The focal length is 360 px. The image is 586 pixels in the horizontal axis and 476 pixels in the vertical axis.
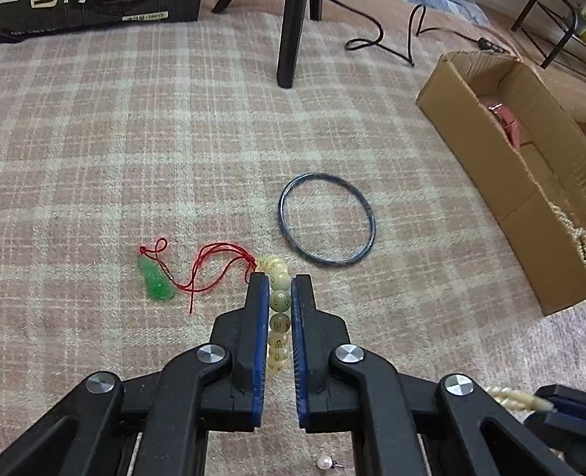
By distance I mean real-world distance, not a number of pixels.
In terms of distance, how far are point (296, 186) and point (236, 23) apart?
20.4 cm

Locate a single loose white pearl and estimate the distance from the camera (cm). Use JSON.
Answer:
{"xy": [325, 463], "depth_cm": 17.1}

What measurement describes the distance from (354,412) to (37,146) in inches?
10.25

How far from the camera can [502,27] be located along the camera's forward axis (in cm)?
139.4

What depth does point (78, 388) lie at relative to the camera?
0.064 meters

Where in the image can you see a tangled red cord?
(186, 288)

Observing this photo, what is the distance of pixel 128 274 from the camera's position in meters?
0.192

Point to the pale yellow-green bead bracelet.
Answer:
(278, 309)

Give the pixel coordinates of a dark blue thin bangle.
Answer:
(326,225)

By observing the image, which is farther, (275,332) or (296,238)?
(296,238)

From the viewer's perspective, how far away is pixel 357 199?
0.841 feet

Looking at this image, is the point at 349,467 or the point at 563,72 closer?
the point at 349,467

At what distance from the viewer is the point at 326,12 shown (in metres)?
0.364

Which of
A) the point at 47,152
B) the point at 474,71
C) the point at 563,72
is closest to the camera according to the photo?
the point at 47,152

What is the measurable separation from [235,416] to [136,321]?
0.444 feet

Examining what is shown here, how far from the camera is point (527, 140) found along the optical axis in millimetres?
348

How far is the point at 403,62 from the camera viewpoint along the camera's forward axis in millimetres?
353

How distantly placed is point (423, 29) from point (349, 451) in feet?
1.634

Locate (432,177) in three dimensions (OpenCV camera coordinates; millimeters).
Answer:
(118, -48, 282)

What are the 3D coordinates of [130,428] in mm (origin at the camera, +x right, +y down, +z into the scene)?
(-35, 44, 65)

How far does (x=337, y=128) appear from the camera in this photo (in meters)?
0.277

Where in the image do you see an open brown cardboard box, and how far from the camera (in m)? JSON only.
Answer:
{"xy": [477, 101], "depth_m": 0.252}

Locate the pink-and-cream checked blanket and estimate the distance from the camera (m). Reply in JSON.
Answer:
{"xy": [45, 153], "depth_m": 0.204}
